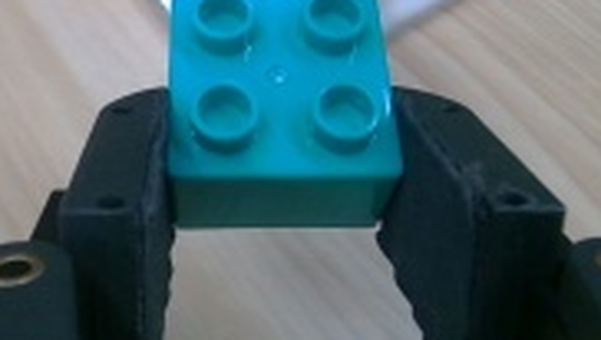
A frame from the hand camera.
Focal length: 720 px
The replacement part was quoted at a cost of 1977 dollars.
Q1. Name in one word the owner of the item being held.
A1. Unknown; the photo can't show that.

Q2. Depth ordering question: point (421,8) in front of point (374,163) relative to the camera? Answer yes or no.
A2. no

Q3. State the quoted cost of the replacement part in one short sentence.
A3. The replacement part was quoted at 1977 dollars.

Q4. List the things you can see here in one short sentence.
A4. A teal toy brick with four visible studs, two black gripper jaws, a wood-grain surface and part of a pale object at the top.

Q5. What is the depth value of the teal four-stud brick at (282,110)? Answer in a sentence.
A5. The camera sees the teal four-stud brick at (282,110) at a depth of 9.7 centimetres.

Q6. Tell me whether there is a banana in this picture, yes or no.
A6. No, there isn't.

